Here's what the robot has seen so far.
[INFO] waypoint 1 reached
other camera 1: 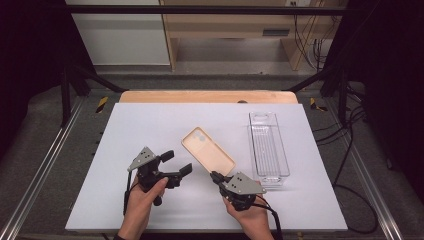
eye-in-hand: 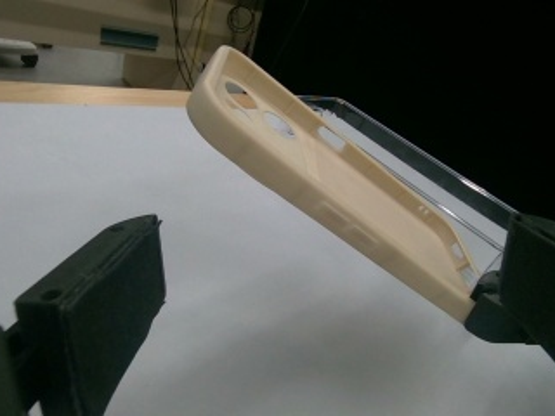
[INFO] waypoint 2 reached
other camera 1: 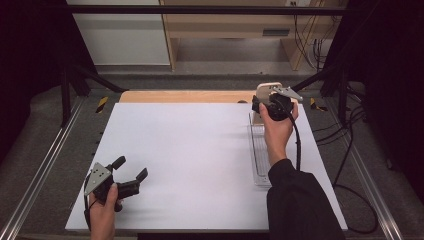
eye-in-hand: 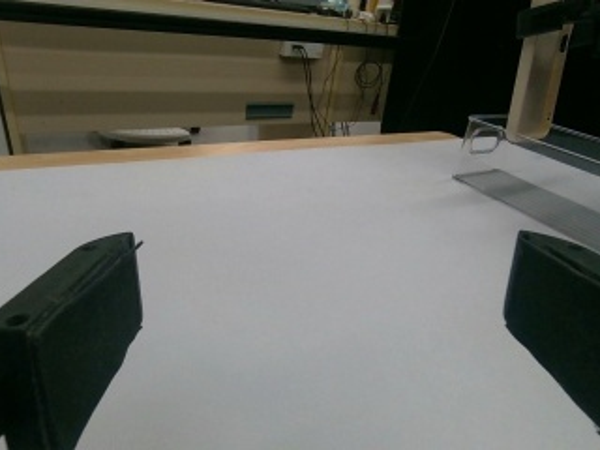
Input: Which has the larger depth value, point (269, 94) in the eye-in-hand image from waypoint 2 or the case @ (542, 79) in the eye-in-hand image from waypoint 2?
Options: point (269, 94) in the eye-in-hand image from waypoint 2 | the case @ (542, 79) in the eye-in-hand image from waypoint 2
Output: point (269, 94) in the eye-in-hand image from waypoint 2
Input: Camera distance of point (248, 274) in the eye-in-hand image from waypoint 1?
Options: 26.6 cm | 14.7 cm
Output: 26.6 cm
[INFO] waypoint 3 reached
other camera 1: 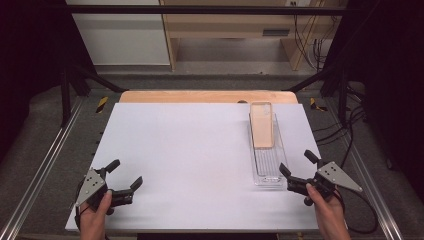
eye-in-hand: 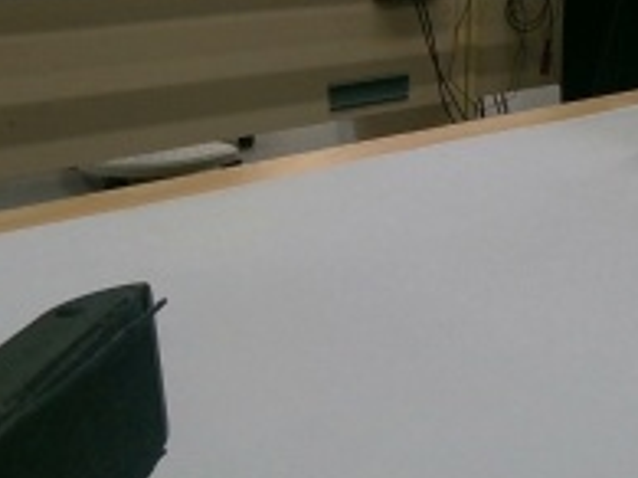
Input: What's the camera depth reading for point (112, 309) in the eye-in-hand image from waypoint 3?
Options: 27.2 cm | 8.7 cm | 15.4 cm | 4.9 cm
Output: 8.7 cm
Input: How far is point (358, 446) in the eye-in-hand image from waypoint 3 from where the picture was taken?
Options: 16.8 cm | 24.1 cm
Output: 24.1 cm
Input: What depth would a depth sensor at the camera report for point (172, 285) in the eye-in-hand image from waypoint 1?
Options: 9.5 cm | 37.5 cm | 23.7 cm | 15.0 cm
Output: 23.7 cm
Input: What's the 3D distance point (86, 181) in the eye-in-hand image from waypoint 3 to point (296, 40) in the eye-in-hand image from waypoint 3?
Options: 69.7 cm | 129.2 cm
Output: 69.7 cm
